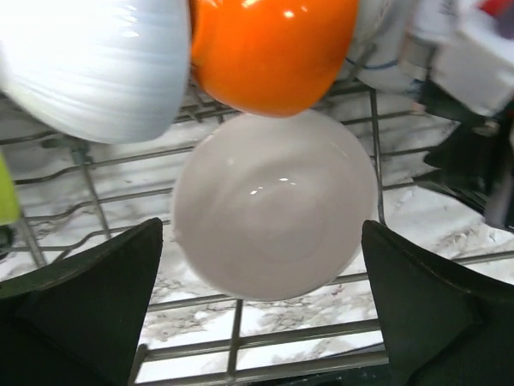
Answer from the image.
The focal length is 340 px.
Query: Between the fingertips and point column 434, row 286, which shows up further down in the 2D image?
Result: Point column 434, row 286 is further down in the 2D image.
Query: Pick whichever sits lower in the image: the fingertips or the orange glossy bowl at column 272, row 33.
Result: The fingertips are lower in the image.
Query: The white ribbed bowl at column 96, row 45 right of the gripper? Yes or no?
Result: No
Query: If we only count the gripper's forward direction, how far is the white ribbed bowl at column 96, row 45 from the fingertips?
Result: Around 0.040 meters forward.
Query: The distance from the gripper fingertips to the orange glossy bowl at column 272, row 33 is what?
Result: I estimate 0.082 meters.
